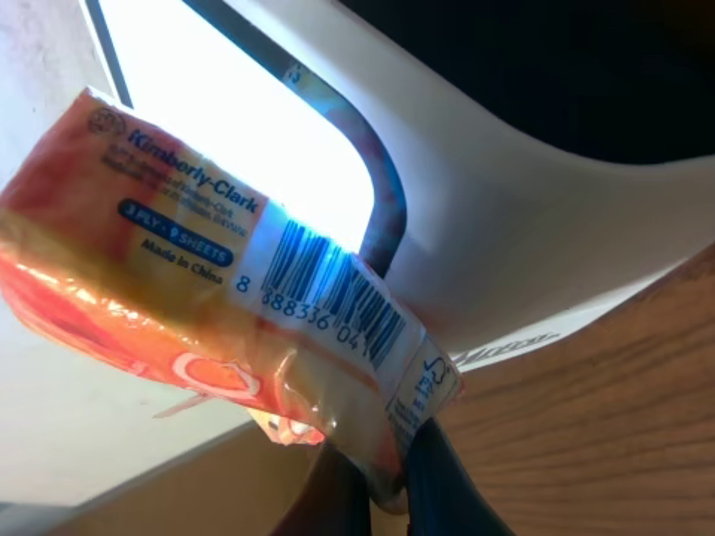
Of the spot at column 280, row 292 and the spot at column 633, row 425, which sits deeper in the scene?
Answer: spot at column 633, row 425
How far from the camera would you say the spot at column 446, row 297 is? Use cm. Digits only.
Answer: 8.5
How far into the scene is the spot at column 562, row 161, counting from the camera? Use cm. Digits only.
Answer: 6.2
